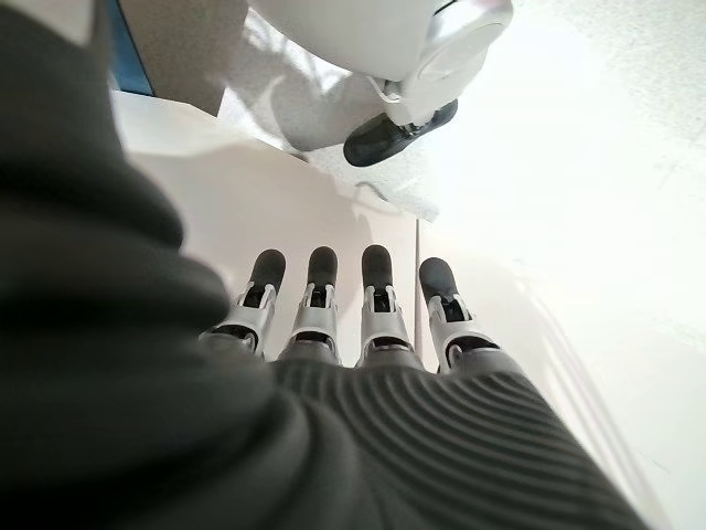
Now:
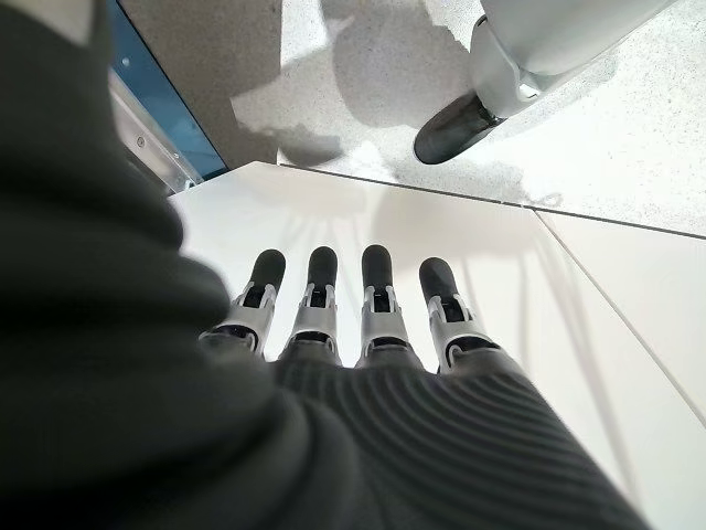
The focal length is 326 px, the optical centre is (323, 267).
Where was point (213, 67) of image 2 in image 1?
[184, 17]
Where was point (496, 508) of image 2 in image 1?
on the gripper
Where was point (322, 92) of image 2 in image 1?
[273, 68]
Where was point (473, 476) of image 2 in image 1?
on the gripper
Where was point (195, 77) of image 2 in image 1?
[166, 21]
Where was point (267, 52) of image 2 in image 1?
[234, 19]
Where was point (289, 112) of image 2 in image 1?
[241, 77]
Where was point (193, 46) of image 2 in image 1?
out of view
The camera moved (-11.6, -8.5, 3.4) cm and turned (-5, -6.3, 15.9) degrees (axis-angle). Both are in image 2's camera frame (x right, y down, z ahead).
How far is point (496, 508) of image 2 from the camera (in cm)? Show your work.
Match in image 1: it moves with the camera, so can't triangulate
Estimated depth ≈ 4.7 cm
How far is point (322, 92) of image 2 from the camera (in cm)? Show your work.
Match in image 1: (273, 68)
Lens distortion: small
Without the rotation = (273, 68) rotated by (5, 6.3, -15.9) degrees = (249, 49)
Shift in x = 249 - 322 = -73 px
Pixels from centre = 249 - 323 = -74 px
Depth = (focal length · move right - pixels from centre · move ahead) / shift = (326 · (-11.6) - (-74) · 3.4) / (-73) = (-3781.6 - (-251.6)) / (-73) = -3530 / (-73) = 48.4 cm
